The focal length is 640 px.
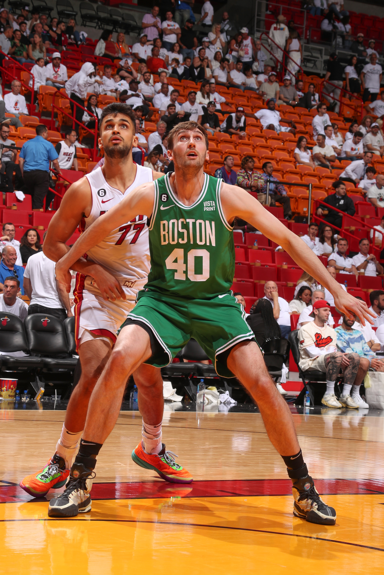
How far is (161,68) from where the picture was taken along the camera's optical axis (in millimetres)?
17312

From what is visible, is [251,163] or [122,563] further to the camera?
[251,163]

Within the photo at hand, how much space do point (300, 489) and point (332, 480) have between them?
3.26ft

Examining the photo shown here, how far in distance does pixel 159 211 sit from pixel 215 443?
252 cm

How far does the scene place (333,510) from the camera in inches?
109

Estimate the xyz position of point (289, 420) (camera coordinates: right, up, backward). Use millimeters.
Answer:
(428, -587, -2822)

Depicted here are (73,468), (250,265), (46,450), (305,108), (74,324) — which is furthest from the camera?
(305,108)

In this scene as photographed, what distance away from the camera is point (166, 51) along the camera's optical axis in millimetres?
18109

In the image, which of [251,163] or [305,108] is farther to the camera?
[305,108]

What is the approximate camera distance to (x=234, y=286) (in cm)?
1114

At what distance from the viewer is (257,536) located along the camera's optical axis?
2.48 metres

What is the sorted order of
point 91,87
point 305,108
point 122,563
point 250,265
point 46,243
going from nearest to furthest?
1. point 122,563
2. point 46,243
3. point 250,265
4. point 91,87
5. point 305,108

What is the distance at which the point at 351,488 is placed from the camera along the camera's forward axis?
3.52m

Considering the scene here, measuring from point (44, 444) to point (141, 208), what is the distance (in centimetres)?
220

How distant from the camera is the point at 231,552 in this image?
88.4 inches

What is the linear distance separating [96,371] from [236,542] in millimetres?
1128

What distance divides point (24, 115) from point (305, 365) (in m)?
8.35

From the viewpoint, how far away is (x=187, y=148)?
3.07 metres

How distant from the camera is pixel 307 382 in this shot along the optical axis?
9.34 m

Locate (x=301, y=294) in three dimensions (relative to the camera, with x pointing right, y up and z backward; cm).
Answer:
(185, -12, -1078)

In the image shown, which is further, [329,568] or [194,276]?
[194,276]

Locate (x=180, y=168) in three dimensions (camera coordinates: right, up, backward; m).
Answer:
(-0.05, 0.57, -3.06)

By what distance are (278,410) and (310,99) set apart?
1874 centimetres
